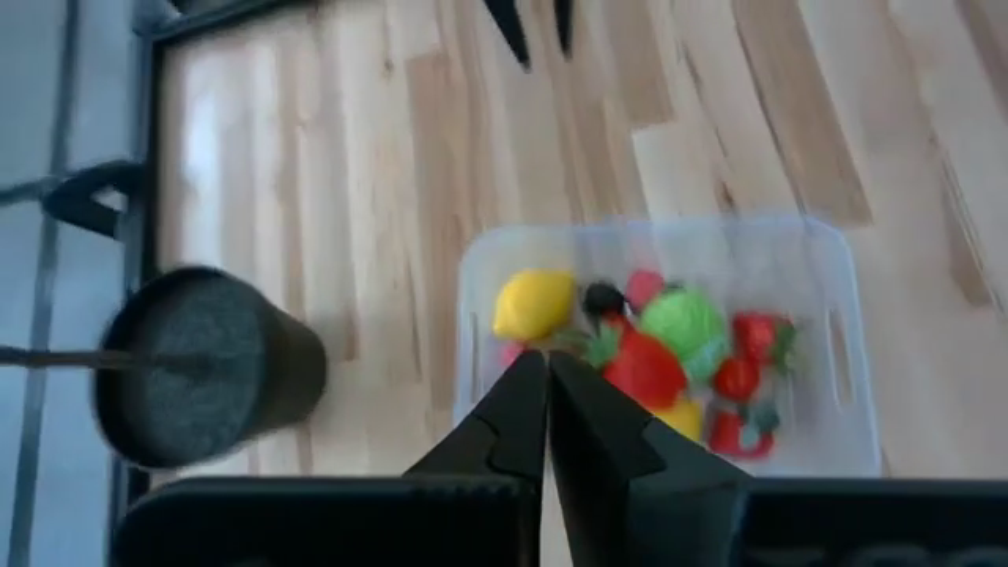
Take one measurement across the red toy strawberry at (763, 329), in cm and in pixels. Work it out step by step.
Real size ≈ 2.9 cm
Edges: (755, 361), (768, 312)
Apparent size = sqrt((768 - 755)^2 + (361 - 312)^2) = 51 px
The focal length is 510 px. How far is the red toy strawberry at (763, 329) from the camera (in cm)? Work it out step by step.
Depth = focal length * real size / apparent size = 510 * 2.9 / 51 = 29.0 cm
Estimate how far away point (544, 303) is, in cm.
31.0
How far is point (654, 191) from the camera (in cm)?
34.7
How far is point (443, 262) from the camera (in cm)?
37.1
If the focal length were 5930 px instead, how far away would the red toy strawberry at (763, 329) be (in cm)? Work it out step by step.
Depth = focal length * real size / apparent size = 5930 * 2.9 / 51 = 337.2 cm
